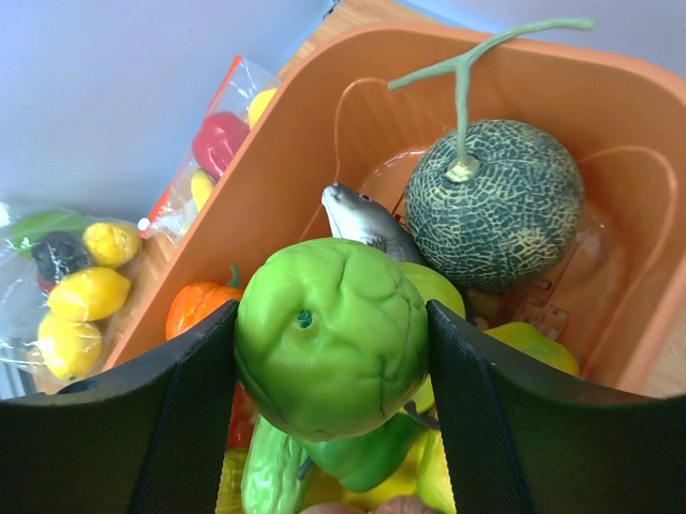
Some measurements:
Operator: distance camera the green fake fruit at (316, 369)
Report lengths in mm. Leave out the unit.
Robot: 111
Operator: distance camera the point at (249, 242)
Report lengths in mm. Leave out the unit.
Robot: 342
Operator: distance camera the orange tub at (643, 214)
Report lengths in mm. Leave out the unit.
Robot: 262
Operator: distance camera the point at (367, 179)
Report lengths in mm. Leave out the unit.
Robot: 420
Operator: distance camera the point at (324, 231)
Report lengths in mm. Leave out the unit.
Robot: 406
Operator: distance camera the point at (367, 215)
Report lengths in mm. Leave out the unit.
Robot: 274
